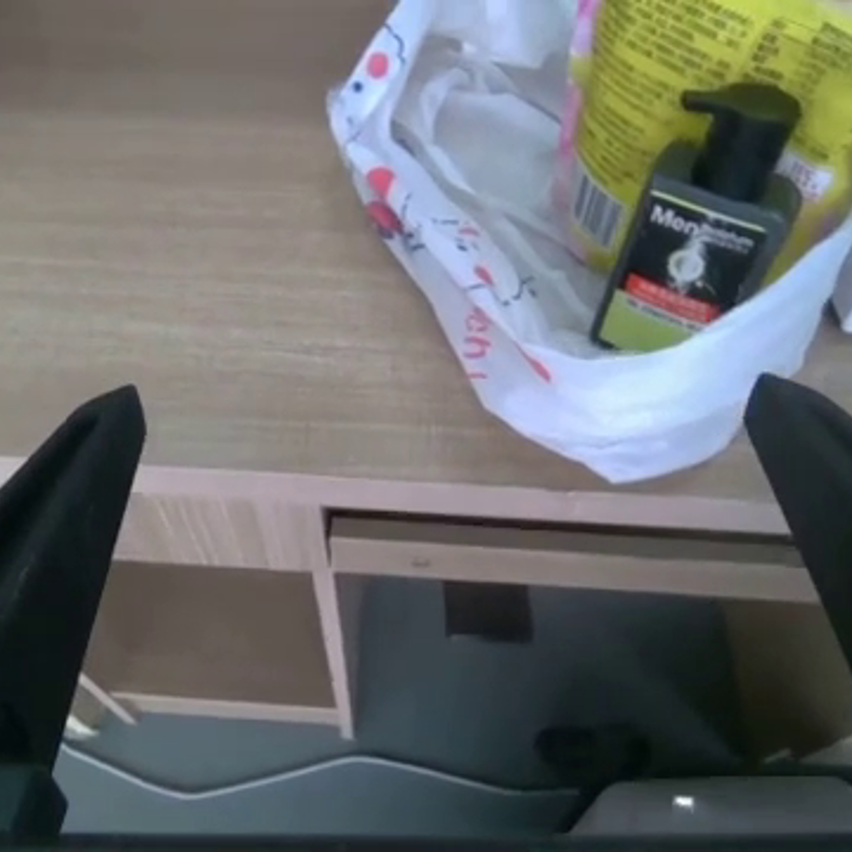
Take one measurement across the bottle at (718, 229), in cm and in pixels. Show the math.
Real size ~ 6.2 cm
Edges: (640, 196), (778, 254)
Apparent size = sqrt((778 - 640)**2 + (254 - 196)**2) = 150 px
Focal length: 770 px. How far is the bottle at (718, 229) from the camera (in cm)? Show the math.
Depth = focal length * real size / apparent size = 770 * 6.2 / 150 = 31.8 cm
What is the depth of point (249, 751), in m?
0.98
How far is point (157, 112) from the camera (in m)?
0.51
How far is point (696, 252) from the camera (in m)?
0.34
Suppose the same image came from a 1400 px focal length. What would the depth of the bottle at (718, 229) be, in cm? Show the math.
Depth = focal length * real size / apparent size = 1400 * 6.2 / 150 = 57.9 cm
